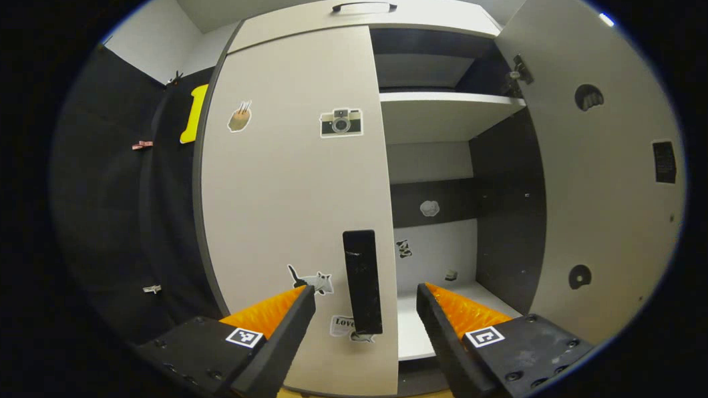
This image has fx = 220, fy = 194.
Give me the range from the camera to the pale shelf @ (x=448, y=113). Maybe 30.6 cm.
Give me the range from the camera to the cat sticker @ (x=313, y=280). 23.5 cm, roughly.
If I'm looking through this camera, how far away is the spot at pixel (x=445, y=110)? Estimated at 29.2 cm.
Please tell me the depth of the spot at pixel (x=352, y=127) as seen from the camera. Its depth is about 22.9 cm.
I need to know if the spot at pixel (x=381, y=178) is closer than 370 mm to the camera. yes
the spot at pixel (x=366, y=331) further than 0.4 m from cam no
